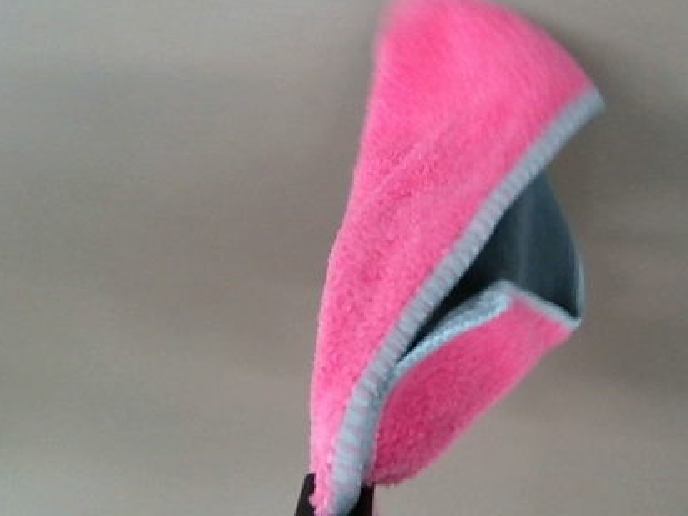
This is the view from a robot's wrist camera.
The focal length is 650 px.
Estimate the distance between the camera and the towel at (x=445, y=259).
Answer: 163 mm.
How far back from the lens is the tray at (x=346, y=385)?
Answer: The camera can't see the tray from here.
